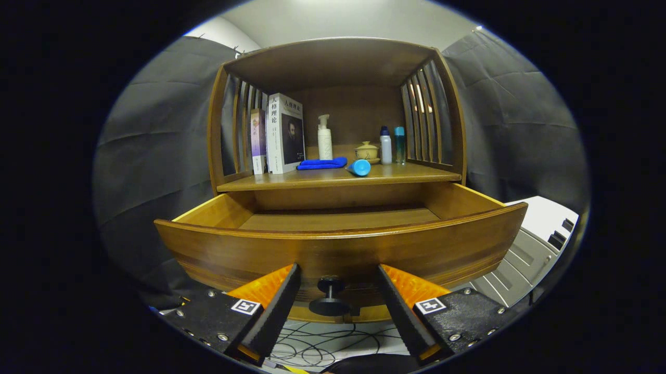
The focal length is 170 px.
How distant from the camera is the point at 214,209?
27.8cm

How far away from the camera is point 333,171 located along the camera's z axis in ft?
1.372

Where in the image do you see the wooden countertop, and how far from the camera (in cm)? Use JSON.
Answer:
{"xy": [416, 178], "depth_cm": 29.8}

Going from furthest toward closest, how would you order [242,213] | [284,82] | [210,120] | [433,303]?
1. [284,82]
2. [242,213]
3. [210,120]
4. [433,303]

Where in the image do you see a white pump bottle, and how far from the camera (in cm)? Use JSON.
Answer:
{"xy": [324, 137], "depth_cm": 51.6}

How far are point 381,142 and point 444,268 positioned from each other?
17.90 inches

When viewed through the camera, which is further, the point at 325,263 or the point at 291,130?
the point at 291,130

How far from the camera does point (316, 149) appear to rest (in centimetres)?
63.0

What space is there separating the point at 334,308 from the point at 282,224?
314 mm

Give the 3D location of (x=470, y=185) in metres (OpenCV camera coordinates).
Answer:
(0.939, -0.071, 0.937)

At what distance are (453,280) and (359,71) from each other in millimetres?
652

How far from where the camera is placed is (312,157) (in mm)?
638

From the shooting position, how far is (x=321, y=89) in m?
0.558

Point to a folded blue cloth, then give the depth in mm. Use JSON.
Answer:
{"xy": [322, 163], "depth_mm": 492}

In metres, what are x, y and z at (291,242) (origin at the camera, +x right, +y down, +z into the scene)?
(-0.038, 0.046, 0.131)

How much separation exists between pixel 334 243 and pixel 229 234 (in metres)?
0.099

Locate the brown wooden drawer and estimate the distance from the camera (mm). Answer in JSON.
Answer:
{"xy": [341, 249], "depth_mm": 132}

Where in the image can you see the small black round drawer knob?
[330,297]

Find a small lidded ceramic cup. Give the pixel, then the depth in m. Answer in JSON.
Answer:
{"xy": [367, 150], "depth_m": 0.499}

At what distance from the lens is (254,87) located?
1.388ft

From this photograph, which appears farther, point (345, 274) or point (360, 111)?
point (360, 111)

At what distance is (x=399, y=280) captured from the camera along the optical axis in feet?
0.343

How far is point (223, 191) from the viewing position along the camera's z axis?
0.325m
